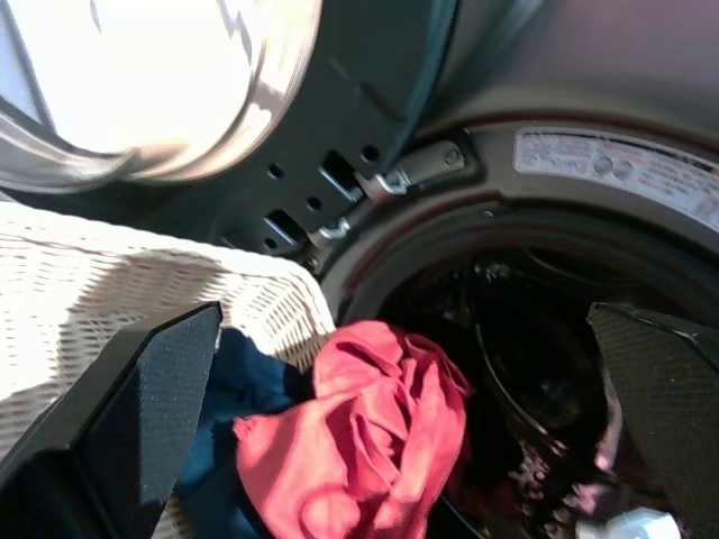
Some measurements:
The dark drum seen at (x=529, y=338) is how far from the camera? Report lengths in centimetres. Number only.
28.8
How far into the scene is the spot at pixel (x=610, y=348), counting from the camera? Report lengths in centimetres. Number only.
10.0
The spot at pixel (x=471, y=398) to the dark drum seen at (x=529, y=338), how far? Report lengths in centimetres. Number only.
7.4
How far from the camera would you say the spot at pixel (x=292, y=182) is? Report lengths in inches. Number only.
10.8
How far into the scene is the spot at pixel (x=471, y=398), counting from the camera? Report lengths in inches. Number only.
13.1
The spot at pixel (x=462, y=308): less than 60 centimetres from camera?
yep
